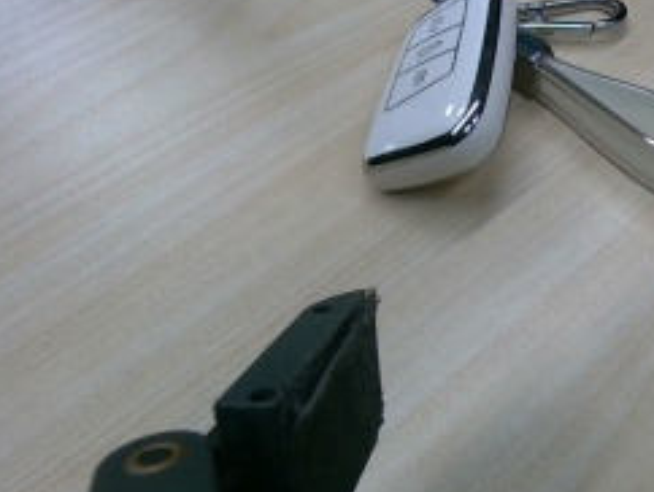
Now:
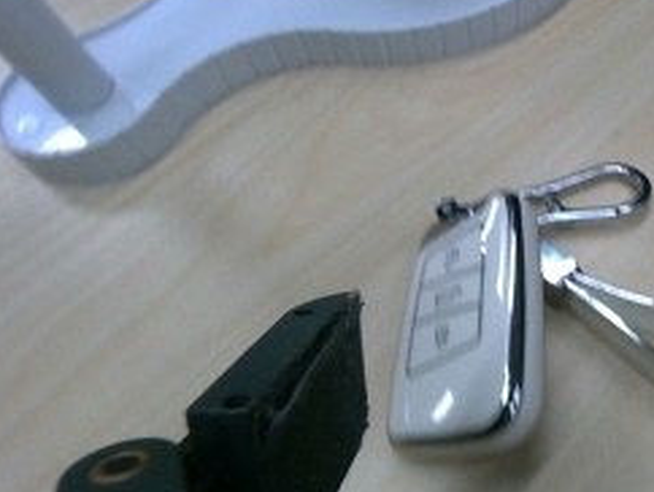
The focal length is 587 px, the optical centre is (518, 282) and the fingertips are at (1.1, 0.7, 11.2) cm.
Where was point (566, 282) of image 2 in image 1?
[539, 60]
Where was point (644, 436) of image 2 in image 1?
[596, 197]
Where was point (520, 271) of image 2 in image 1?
[495, 24]
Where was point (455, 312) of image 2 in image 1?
[434, 57]
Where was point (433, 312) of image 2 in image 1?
[415, 64]
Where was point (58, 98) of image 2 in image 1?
out of view
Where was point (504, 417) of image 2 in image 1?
[465, 129]
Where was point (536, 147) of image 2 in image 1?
out of view
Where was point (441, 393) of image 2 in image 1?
[413, 118]
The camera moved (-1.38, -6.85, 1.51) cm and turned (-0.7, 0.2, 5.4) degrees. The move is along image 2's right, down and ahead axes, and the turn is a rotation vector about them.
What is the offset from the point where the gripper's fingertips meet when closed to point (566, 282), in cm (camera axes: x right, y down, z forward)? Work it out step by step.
Match in image 1: (539, 60)
Lens distortion: small
Corrected for the turn = (539, 60) rotated by (0.7, -0.2, -5.4) degrees = (516, 51)
Shift in y = 51 - 282 = -231 px
Pixels from centre = 51 - 282 = -231 px
Depth = (focal length * move down - pixels from centre * move ahead) / shift = (587 * (-6.85) - (-231) * 1.51) / (-231) = (-4020.95 - (-348.81)) / (-231) = -3672.14 / (-231) = 15.9 cm
Right of the camera = (x - centre x) * depth / focal length = (566 - 518) * 15.9 / 587 = 1.3 cm
Down from the camera = (y - centre y) * depth / focal length = (282 - 282) * 15.9 / 587 = 0.0 cm
Offset = (right, down, depth) - fingertips = (1.3, 0.0, 15.9) - (1.1, 0.7, 11.2) = (0.2, -0.7, 4.7) cm
Is that point where the fingertips would close? no
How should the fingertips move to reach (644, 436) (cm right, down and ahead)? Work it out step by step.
Match in image 1: (596, 197)
Lens distortion: small
Corrected for the turn = (596, 197) rotated by (0.7, -0.2, -5.4) degrees = (585, 183)
Shift in y = 183 - 436 = -253 px
Pixels from centre = 183 - 282 = -99 px
Depth = (focal length * move down - pixels from centre * move ahead) / shift = (587 * (-6.85) - (-99) * 1.51) / (-253) = (-4020.95 - (-149.49)) / (-253) = -3871.46 / (-253) = 15.3 cm
Right of the camera = (x - centre x) * depth / focal length = (644 - 518) * 15.3 / 587 = 3.3 cm
Down from the camera = (y - centre y) * depth / focal length = (436 - 282) * 15.3 / 587 = 4.0 cm
Offset = (right, down, depth) - fingertips = (3.3, 4.0, 15.3) - (1.1, 0.7, 11.2) = (2.2, 3.3, 4.1) cm
Is that point where the fingertips would close? no
